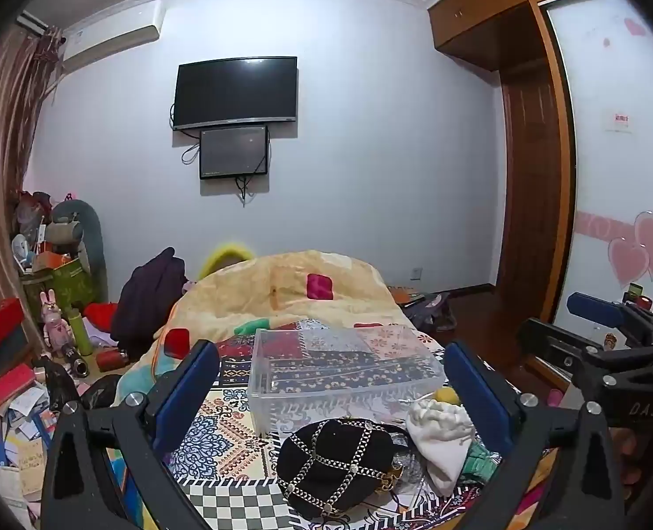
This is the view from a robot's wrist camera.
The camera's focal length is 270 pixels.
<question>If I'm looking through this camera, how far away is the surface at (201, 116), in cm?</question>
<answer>Roughly 123.8 cm.</answer>
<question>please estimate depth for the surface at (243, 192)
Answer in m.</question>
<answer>Roughly 1.501 m.</answer>
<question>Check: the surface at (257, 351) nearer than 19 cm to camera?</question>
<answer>No.</answer>
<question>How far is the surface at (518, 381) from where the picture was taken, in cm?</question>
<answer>Roughly 103.3 cm.</answer>
